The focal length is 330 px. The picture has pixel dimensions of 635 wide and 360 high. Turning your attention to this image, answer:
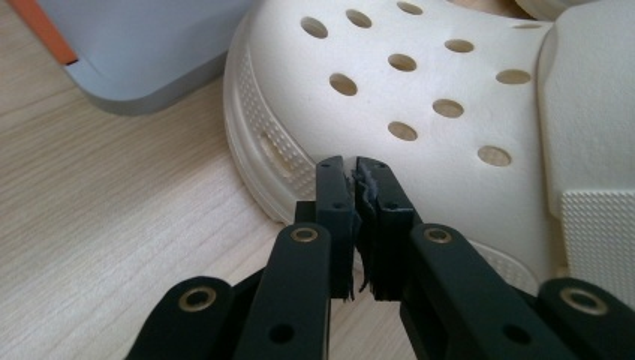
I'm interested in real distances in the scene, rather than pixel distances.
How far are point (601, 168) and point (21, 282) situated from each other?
0.184 metres

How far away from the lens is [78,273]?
0.404ft

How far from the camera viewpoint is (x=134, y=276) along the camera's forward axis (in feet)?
0.416

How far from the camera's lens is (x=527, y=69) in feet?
0.325

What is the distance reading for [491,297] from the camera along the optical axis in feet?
0.168

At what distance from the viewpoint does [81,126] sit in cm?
14.3

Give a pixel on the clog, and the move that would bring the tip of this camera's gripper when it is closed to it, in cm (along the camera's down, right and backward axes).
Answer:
(418, 96), offset (-3.3, 2.2, 1.2)

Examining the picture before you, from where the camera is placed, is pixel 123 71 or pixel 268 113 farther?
pixel 123 71

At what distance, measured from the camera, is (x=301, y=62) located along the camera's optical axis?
100 mm

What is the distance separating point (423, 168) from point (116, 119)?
13.6 cm

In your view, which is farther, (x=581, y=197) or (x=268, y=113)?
(x=268, y=113)

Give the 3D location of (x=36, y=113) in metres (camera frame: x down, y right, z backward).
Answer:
(-0.029, -0.122, -0.141)

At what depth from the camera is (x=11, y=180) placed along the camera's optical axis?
0.129m

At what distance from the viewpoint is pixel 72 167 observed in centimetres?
13.6

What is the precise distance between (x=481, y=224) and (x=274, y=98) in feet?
0.229

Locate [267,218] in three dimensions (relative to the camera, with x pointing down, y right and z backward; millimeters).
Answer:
(17, -23, -147)

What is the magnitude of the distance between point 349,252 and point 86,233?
0.375ft
